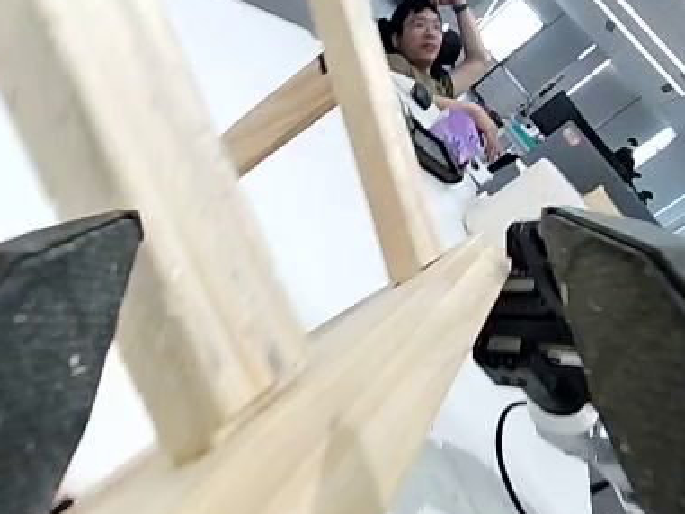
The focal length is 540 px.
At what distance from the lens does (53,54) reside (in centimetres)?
9.8

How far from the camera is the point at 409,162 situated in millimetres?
201

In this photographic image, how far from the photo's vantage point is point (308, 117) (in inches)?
8.84

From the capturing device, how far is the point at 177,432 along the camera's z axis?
0.097 m

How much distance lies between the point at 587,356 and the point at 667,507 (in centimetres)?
2.2

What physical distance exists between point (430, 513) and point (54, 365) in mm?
322

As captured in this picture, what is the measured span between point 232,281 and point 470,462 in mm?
361

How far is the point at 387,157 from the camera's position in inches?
7.78

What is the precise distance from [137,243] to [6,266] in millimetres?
25

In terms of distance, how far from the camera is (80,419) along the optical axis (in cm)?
8.2

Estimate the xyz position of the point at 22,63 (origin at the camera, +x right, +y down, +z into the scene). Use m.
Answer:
(-0.058, -0.035, 0.101)

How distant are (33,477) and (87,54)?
7.1cm

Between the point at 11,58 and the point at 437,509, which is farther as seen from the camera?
the point at 437,509

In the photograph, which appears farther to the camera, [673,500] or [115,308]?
[115,308]

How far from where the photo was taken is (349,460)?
88 millimetres

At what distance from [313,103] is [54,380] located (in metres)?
0.166

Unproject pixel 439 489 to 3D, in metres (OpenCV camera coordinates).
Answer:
(0.064, 0.152, 0.368)

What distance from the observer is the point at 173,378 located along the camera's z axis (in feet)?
0.322

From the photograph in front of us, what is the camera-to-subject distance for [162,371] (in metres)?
0.099

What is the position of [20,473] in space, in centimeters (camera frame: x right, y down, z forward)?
(-3.8, 2.6, 7.0)

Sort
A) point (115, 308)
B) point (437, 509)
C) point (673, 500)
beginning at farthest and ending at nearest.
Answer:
point (437, 509), point (115, 308), point (673, 500)

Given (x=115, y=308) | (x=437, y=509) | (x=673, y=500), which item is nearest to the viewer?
(x=673, y=500)
